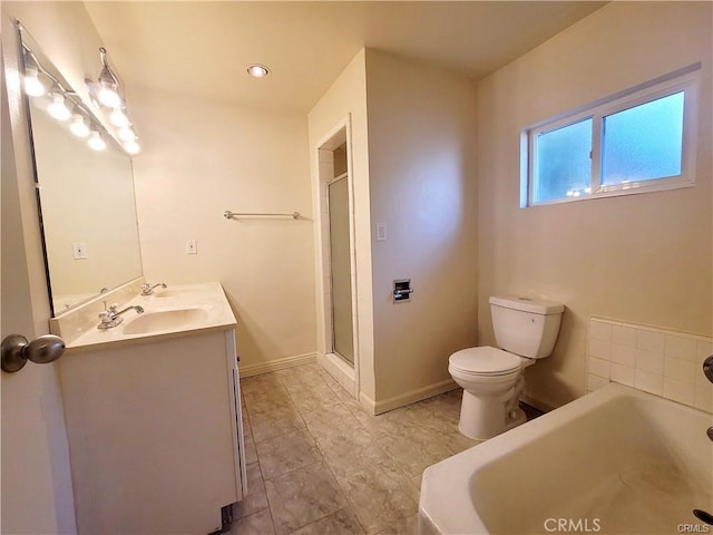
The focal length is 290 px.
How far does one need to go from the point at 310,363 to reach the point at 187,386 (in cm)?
176

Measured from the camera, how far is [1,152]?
0.55m

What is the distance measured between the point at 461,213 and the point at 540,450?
1.52 meters

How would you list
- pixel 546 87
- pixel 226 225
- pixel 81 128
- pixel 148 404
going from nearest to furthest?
pixel 148 404 → pixel 81 128 → pixel 546 87 → pixel 226 225

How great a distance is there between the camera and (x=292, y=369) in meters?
2.66

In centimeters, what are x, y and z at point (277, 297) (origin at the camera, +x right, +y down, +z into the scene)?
(-71, 27, 262)

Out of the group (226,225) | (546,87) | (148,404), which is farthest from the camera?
(226,225)

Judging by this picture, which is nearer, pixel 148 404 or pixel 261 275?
pixel 148 404

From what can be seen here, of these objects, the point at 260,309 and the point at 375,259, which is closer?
the point at 375,259

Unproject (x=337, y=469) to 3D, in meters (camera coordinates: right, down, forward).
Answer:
(-0.10, 1.02, 1.47)

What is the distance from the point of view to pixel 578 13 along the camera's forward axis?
150cm

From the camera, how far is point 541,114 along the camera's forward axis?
5.78 ft

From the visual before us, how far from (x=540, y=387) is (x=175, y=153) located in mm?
3055

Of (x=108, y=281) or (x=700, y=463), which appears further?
(x=108, y=281)

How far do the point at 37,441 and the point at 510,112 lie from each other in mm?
2578

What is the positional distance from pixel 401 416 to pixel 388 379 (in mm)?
240

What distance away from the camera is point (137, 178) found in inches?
83.0

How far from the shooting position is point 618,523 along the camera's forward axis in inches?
43.3

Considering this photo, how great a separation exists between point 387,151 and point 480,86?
960mm

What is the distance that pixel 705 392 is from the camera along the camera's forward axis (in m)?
1.21

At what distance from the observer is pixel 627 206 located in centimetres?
143

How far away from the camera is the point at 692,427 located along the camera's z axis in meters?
1.18

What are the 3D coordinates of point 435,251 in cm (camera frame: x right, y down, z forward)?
(55, -11, 206)
